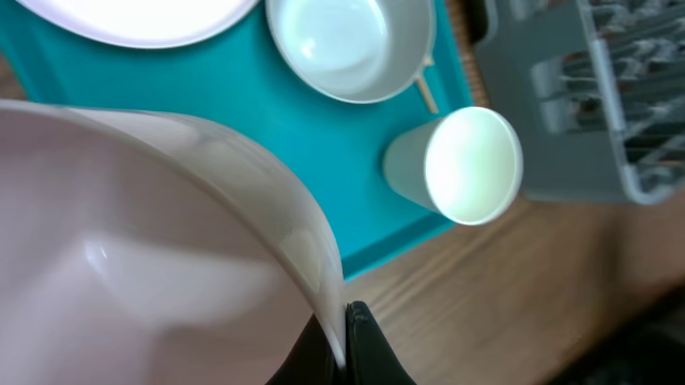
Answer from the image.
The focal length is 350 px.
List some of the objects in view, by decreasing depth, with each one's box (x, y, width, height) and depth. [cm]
- white bowl: [267, 0, 168, 104], 28.1 cm
- white cup: [383, 107, 140, 119], 27.2 cm
- teal tray: [0, 0, 471, 280], 25.7 cm
- gray plastic basket: [472, 0, 213, 204], 24.9 cm

